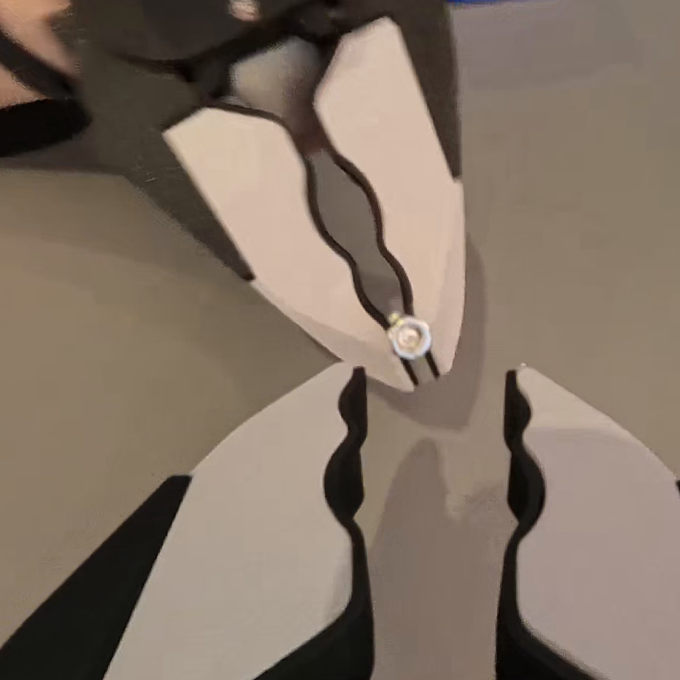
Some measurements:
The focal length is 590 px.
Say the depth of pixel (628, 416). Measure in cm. 25.4 cm
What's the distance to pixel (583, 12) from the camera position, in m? 0.382 m
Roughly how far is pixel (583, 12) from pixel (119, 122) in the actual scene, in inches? 13.2 in
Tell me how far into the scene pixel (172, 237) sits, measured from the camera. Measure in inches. 13.3 in
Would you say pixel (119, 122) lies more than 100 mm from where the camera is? Yep
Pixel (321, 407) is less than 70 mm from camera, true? Nope
